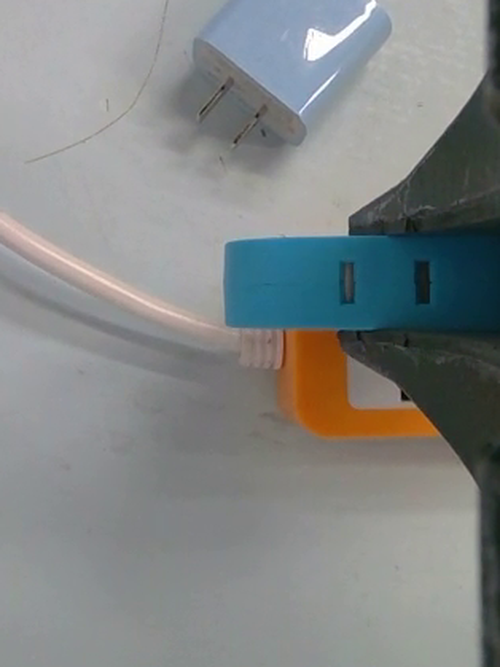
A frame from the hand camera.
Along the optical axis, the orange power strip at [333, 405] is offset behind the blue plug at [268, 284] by 5.0 cm.
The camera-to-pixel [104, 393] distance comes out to 20.4 cm.
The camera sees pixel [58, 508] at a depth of 20.3 cm.
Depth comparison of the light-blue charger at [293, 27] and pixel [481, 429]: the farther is the light-blue charger at [293, 27].
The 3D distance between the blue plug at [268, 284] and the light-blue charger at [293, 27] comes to 9.9 cm.
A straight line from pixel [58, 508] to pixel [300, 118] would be 13.0 cm long.
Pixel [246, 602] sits 20.7 cm from the camera.
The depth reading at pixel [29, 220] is 20.2 cm.
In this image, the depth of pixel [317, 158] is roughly 21.1 cm.
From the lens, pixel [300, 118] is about 18.5 cm away.
